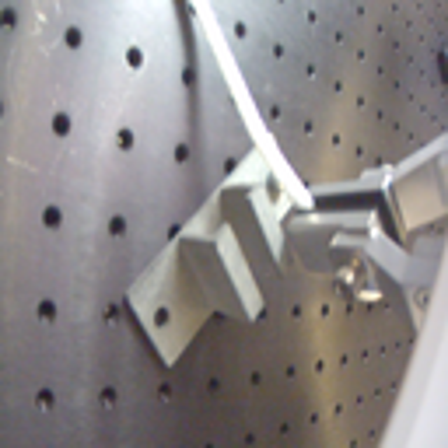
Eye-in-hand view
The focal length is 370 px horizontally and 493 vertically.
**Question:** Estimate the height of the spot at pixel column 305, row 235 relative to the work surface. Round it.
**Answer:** around 4 cm

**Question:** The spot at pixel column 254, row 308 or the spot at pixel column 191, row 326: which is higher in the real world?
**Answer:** the spot at pixel column 254, row 308

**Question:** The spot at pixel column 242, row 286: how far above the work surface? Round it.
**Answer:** around 3 cm

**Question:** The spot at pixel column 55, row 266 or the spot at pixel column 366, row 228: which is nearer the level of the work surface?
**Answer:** the spot at pixel column 55, row 266

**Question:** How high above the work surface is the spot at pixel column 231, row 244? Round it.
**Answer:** around 3 cm

